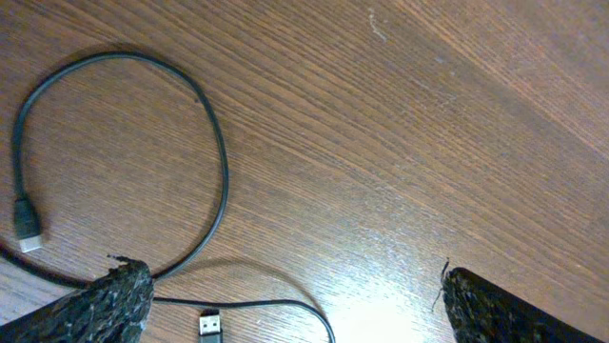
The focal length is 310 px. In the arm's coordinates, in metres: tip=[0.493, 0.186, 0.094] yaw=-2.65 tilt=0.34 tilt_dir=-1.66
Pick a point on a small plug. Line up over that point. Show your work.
Small plug: at (26, 220)
Going straight down, the gripper lands at: (273, 197)
Offset right in the image ≈ -0.136 m
Offset up in the image ≈ -0.006 m
Image right, in the arm's axes = (cos(yaw), sin(yaw)) = (cos(-2.65), sin(-2.65)) = (-0.882, -0.472)
Image up, in the arm's axes = (-sin(yaw), cos(yaw)) = (0.472, -0.882)
Move = offset right · image right + offset up · image up = -0.136 · (-0.882, -0.472) + (-0.006) · (0.472, -0.882) = (0.117, 0.069) m
New position = tip + move = (0.493, 0.186) + (0.117, 0.069) = (0.610, 0.255) m
Length of the move = √(0.117² + 0.069²) = 0.136 m
Lined up to begin with (within 0.02 m)? 0.136 ≥ 0.02, so no
